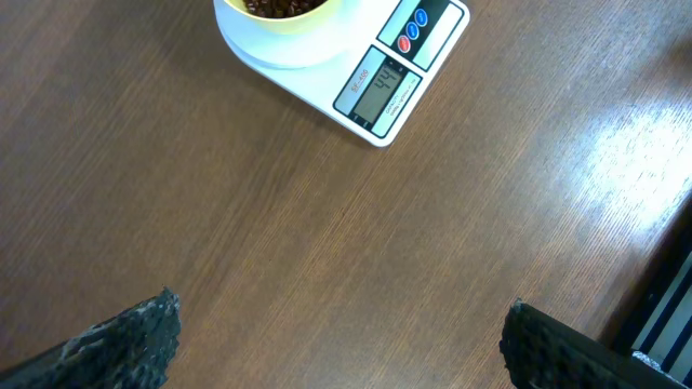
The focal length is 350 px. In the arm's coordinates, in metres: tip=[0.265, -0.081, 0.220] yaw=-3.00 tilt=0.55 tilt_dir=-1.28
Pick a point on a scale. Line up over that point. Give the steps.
Scale: at (359, 66)
Going straight down, the gripper lands at: (368, 252)
Gap right in the image: about -0.008 m
Gap up in the image: about 0.167 m
Image right, in the arm's axes = (cos(yaw), sin(yaw)) = (cos(-3.00), sin(-3.00)) = (-0.990, -0.141)
Image up, in the arm's axes = (-sin(yaw), cos(yaw)) = (0.141, -0.990)
Move = gap right * image right + gap up * image up = -0.008 * (-0.990, -0.141) + 0.167 * (0.141, -0.990) = (0.031, -0.164) m
Goal = tip + move = (0.265, -0.081) + (0.031, -0.164) = (0.296, -0.245) m
Length of the move = sqrt(0.031^2 + (-0.164)^2) = 0.167 m
Lined up before moving (within 0.02 m)? 0.167 >= 0.02, so no
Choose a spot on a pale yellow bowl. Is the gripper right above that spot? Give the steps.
Pale yellow bowl: at (296, 25)
Going straight down, the gripper lands at: (368, 252)
Gap right in the image: about -0.055 m
Gap up in the image: about 0.183 m
Image right, in the arm's axes = (cos(yaw), sin(yaw)) = (cos(-3.00), sin(-3.00)) = (-0.990, -0.141)
Image up, in the arm's axes = (-sin(yaw), cos(yaw)) = (0.141, -0.990)
Move = gap right * image right + gap up * image up = -0.055 * (-0.990, -0.141) + 0.183 * (0.141, -0.990) = (0.080, -0.173) m
Goal = tip + move = (0.265, -0.081) + (0.080, -0.173) = (0.345, -0.254) m
Length of the move = sqrt(0.080^2 + (-0.173)^2) = 0.191 m
Lined up (within 0.02 m)? 0.191 >= 0.02, so no
